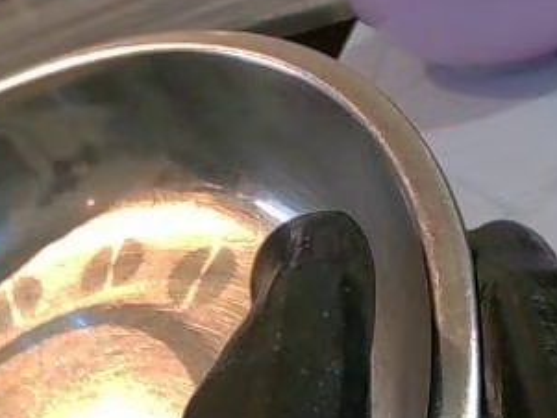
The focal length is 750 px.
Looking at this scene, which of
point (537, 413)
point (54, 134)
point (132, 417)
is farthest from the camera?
point (54, 134)

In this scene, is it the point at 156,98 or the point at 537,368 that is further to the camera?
the point at 156,98

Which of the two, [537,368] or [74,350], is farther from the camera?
[74,350]

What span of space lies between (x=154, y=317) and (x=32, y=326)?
0.031 m

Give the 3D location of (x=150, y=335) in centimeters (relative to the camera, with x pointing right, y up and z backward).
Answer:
(-2.6, -2.6, -15.5)

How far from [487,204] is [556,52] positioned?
9.9 centimetres

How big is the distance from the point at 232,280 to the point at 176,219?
2.2 cm

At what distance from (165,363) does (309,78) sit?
0.204 feet

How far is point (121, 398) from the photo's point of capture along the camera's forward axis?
147 mm

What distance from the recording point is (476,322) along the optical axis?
0.075 meters

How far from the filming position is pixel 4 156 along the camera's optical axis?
0.174m

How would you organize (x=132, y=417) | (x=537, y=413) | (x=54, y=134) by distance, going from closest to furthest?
(x=537, y=413) → (x=132, y=417) → (x=54, y=134)

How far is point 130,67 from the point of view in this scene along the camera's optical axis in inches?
6.23

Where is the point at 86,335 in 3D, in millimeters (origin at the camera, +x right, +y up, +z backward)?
(-40, -27, -163)

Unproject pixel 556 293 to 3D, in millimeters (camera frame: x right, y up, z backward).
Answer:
(27, -8, -71)

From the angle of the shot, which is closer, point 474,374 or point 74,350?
point 474,374

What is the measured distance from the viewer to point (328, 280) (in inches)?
3.13

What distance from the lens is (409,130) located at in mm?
107

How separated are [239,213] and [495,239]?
0.262 ft

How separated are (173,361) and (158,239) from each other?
0.030 m

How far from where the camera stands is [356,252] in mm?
90

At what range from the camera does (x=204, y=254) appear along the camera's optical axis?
0.526ft

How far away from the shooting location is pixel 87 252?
6.84 inches
